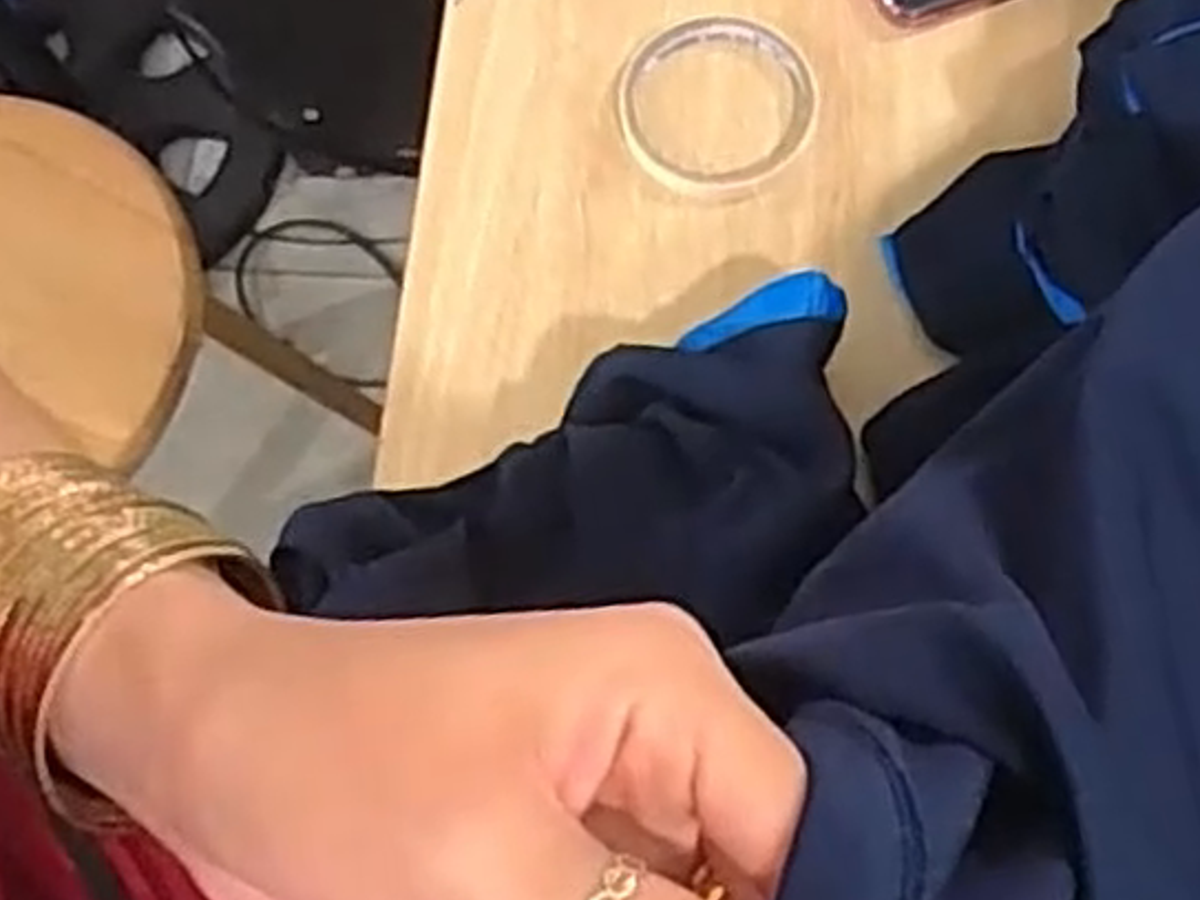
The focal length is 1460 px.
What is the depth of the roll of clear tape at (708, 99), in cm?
64.9
